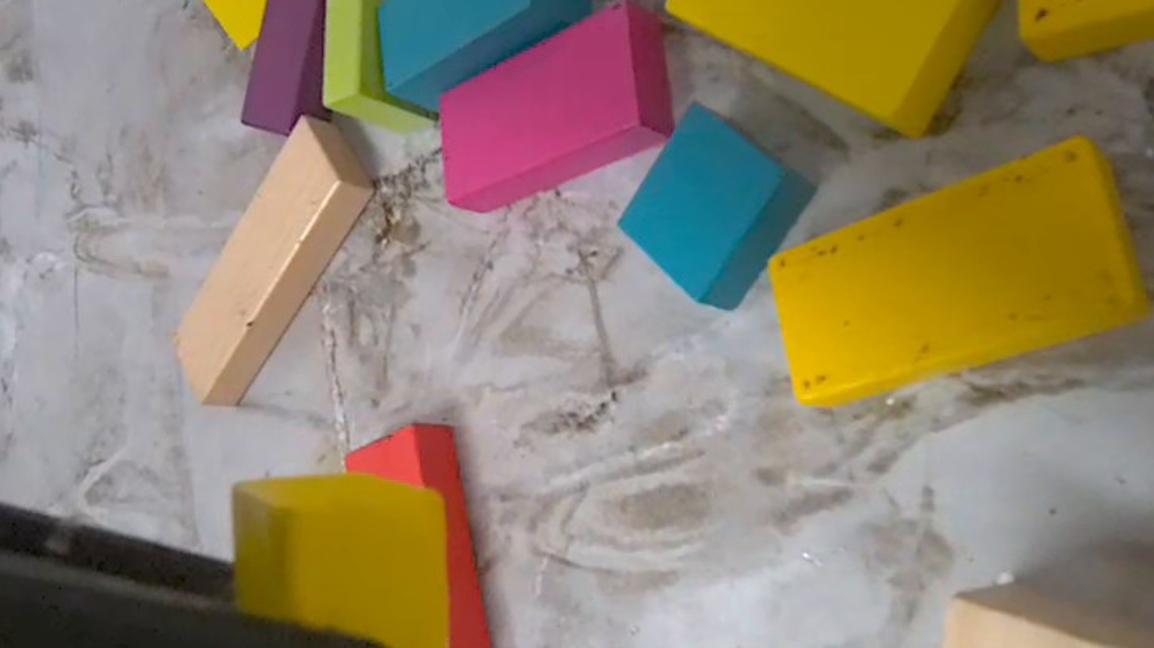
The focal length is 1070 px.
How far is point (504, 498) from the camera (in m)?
0.269
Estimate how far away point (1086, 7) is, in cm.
17.5
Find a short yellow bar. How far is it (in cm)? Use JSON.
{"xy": [991, 271], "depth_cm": 18.1}
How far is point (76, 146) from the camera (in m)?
0.442
